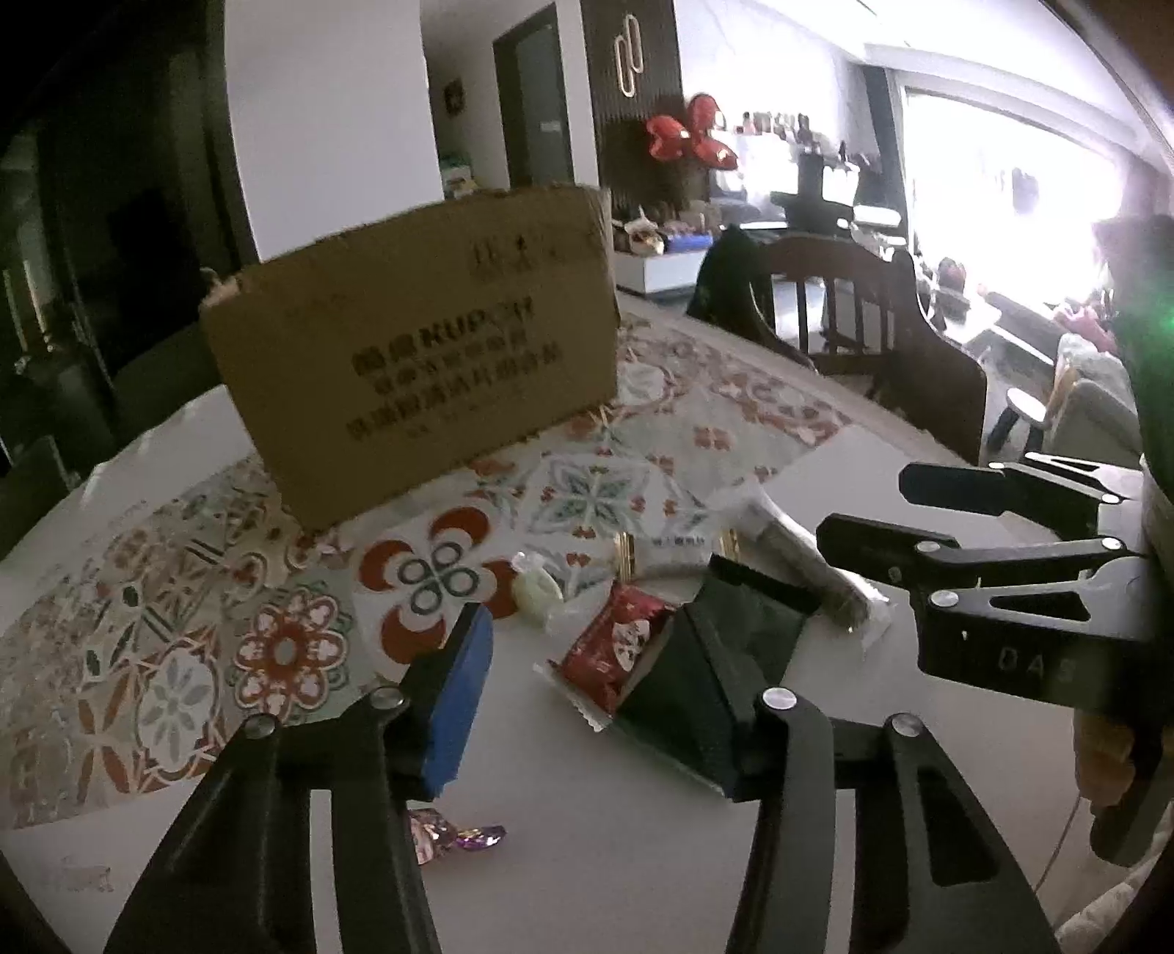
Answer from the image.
Of two statements, 'the cardboard box at (381,356) is left of the centre' and 'the cardboard box at (381,356) is right of the centre', which is false, the second or the first?

the second

If you wanted to hide one of these under the other, which would go on top, the red snack packet at (601,660) or the cardboard box at (381,356)?

the cardboard box

